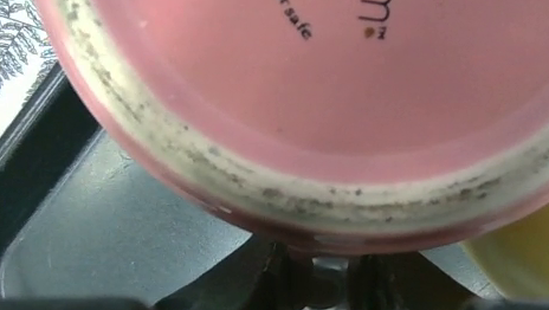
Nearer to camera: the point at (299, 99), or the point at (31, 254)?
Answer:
the point at (299, 99)
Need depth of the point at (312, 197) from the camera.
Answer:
approximately 7.0cm
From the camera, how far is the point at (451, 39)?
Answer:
approximately 6.4cm
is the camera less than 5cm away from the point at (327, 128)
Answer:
no
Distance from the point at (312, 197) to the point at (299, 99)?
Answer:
approximately 1.3cm
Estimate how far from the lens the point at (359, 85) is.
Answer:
approximately 6.6cm
